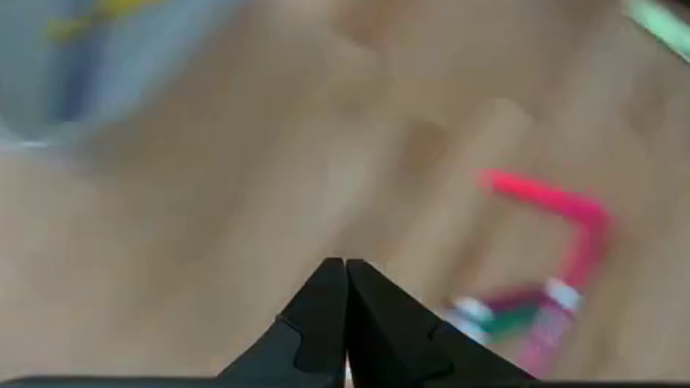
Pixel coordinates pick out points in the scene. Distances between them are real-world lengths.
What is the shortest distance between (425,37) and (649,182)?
0.185 m

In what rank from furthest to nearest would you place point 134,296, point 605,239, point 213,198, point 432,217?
1. point 605,239
2. point 432,217
3. point 213,198
4. point 134,296

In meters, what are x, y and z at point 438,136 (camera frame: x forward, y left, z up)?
(0.317, -0.061, 0.037)

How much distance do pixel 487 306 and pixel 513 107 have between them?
0.136 meters

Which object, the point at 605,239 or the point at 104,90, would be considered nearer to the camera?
the point at 104,90

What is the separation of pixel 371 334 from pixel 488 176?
0.257m

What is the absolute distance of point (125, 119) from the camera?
0.273 m

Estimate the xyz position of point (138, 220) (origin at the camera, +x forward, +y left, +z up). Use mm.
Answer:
(264, 119, -15)

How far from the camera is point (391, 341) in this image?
0.069 meters

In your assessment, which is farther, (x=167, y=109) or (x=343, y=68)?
(x=343, y=68)

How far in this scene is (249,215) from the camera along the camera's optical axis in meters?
0.279

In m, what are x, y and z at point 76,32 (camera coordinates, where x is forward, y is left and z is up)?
(0.276, 0.163, 0.098)

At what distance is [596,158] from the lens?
339 millimetres

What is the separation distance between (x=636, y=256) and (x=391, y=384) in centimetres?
31.9

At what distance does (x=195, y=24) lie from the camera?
0.294 m

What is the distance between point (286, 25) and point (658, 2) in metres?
0.289

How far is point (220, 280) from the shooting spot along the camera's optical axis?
0.877ft

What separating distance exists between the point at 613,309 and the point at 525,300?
0.061 m

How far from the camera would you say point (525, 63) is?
0.344 m

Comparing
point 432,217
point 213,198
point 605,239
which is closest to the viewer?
point 213,198

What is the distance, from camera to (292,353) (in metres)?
0.062

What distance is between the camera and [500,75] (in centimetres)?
33.8

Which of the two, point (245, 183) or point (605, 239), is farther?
point (605, 239)
